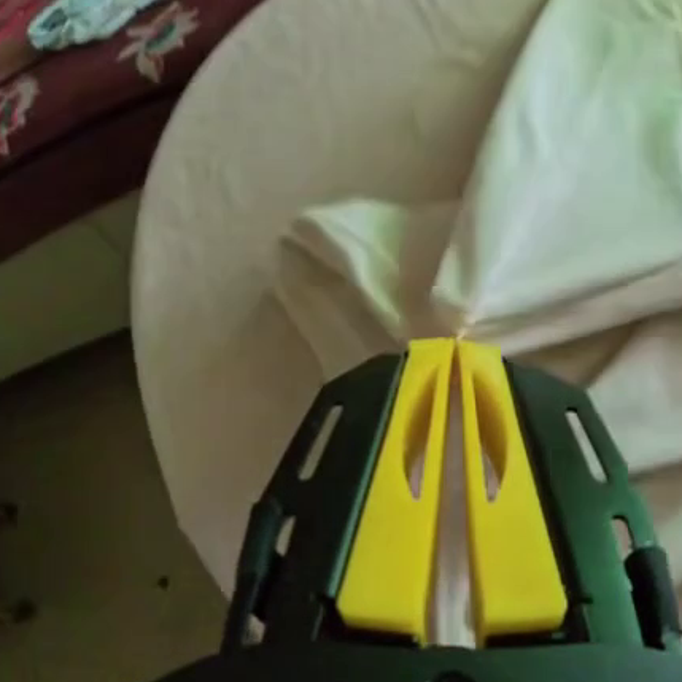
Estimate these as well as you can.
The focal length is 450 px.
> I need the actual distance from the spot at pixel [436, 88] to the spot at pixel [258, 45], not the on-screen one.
about 17.3 cm
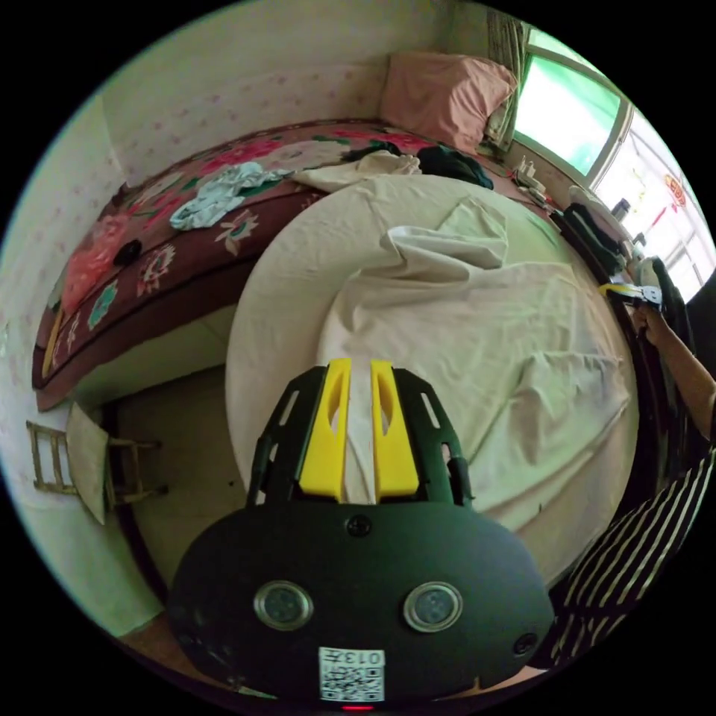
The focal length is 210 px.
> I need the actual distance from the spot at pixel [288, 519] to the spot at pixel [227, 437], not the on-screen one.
about 104.8 cm
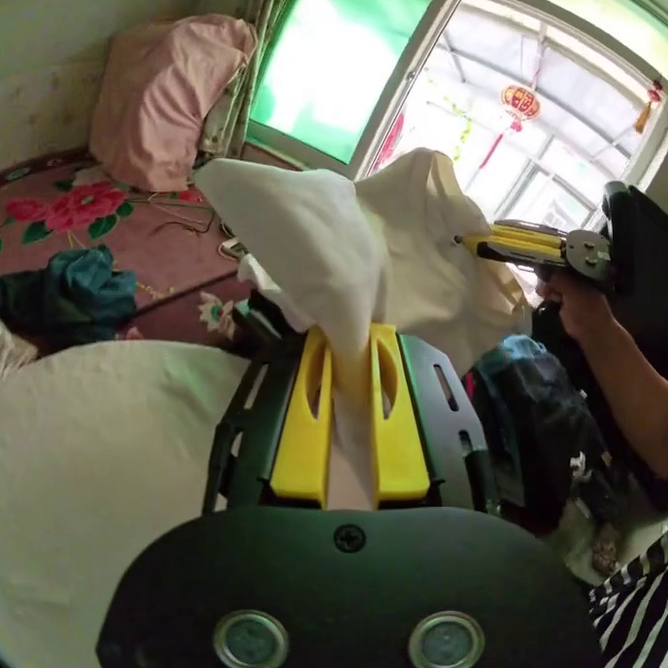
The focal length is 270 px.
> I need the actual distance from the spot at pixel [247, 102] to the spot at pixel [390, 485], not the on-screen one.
about 175.3 cm
